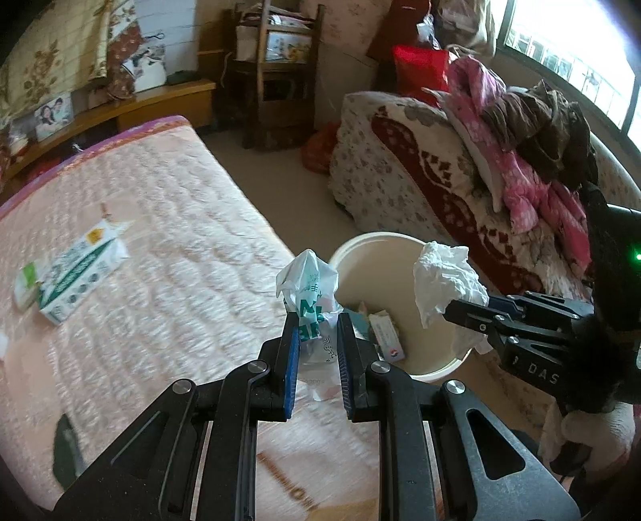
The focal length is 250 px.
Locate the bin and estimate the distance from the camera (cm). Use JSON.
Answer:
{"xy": [385, 257], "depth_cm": 45.6}

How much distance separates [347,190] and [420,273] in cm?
80.1

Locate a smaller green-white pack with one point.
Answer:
[26, 283]

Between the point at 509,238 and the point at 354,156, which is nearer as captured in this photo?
the point at 509,238

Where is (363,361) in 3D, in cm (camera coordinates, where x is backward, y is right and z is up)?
(-8.1, 1.7, -3.5)

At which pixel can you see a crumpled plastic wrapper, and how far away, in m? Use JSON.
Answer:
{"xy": [307, 287], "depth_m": 0.110}

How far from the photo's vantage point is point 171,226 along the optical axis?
0.251 meters

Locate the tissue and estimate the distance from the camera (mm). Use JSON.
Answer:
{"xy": [443, 281], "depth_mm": 153}

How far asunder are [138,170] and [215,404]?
42.3 centimetres

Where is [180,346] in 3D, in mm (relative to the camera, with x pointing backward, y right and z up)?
(-172, -113, -70)

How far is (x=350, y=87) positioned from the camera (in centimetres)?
122.1

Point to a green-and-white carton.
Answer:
(76,273)

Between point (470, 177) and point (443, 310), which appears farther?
point (470, 177)

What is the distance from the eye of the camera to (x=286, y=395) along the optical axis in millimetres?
67

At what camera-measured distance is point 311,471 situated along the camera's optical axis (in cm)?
12.8

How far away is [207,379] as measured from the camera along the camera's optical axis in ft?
0.526

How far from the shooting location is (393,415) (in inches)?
2.16

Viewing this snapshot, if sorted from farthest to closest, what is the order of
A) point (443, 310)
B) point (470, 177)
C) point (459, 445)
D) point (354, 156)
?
point (354, 156)
point (470, 177)
point (443, 310)
point (459, 445)

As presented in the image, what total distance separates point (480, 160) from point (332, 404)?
0.640 metres

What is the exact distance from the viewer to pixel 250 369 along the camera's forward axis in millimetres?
75

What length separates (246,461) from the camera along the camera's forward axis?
0.042m

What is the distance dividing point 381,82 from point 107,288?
160.5 cm
